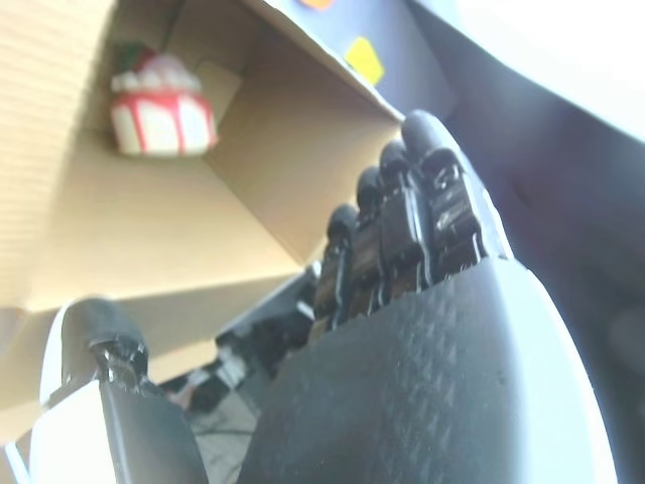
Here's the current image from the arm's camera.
depth to the surface at (x=251, y=125) - 31.7 cm
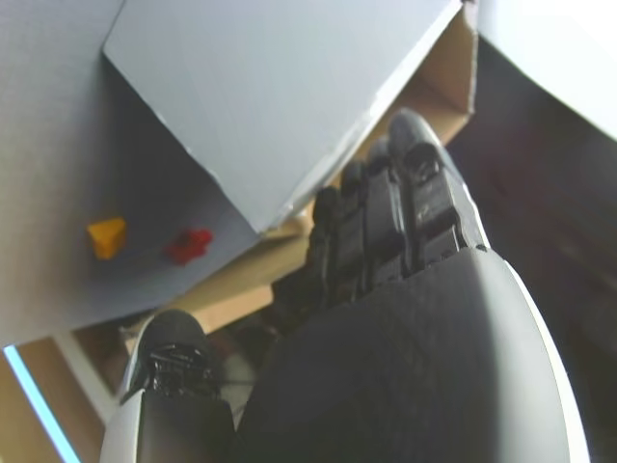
depth to the surface at (x=66, y=308) - 36.3 cm
